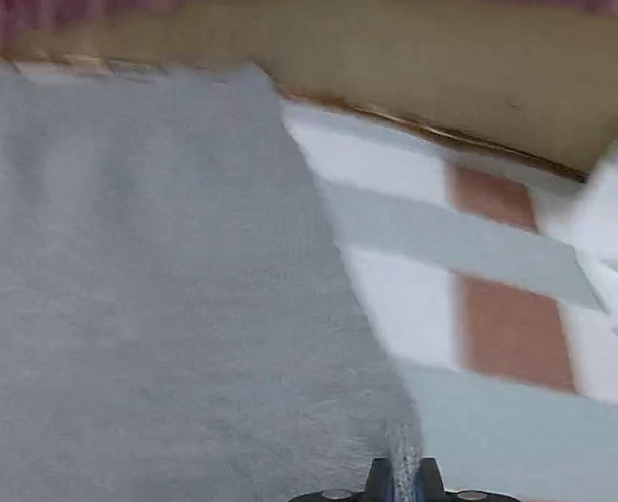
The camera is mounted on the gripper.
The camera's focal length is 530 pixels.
How far back from the lens is the point at <524, 46>? 376 millimeters.
The point at <533, 289> nearer to the lens than the point at <581, 225>? Yes.
Who's farther from the camera here, the point at <499, 475> or the point at <458, 83>? The point at <458, 83>.
What is the depth value of the point at <606, 163>? 404 millimeters.
How far does the point at <499, 475> sit from the point at <524, 46>? 324 millimeters.
